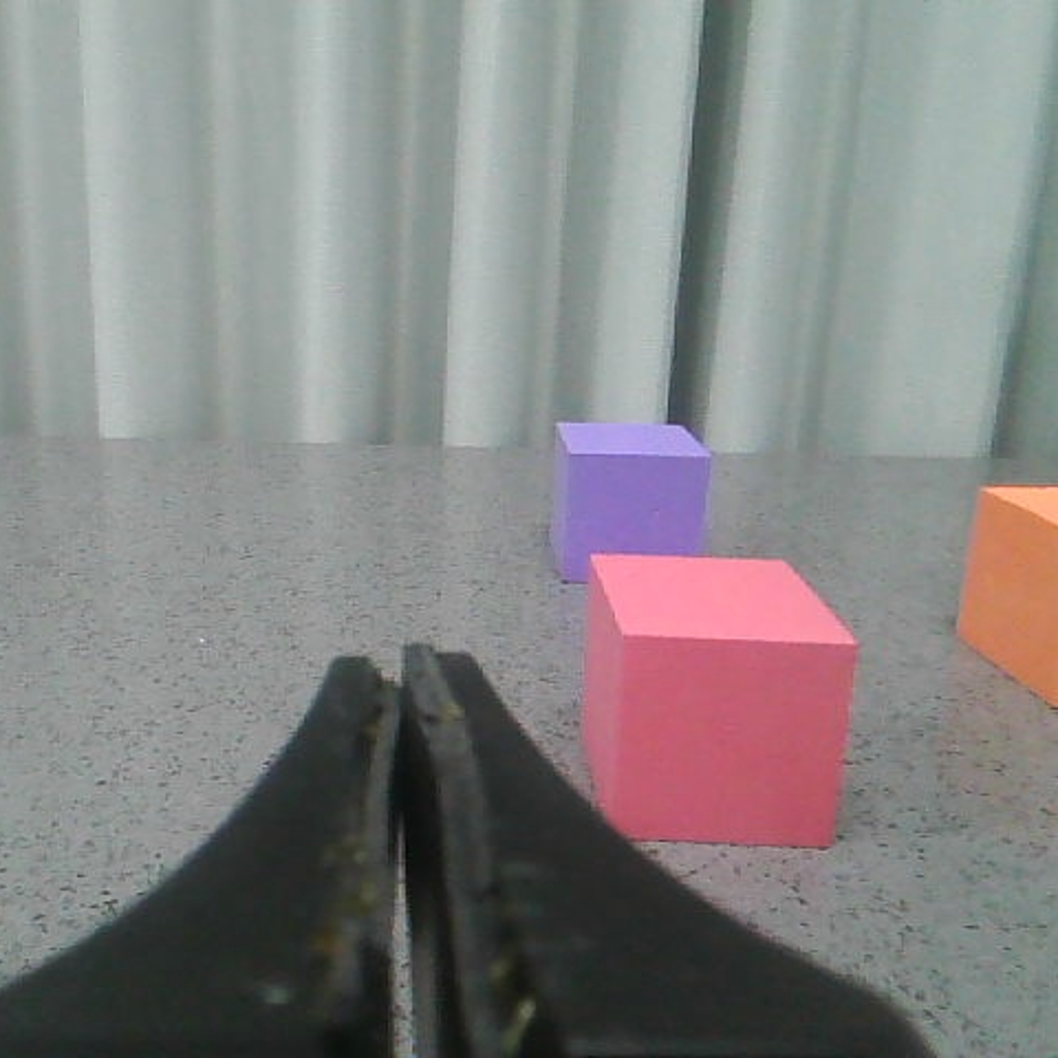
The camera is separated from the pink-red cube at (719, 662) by twenty-eight centimetres.
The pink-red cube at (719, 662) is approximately seven centimetres in width.
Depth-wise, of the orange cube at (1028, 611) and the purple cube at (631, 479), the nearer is the orange cube.
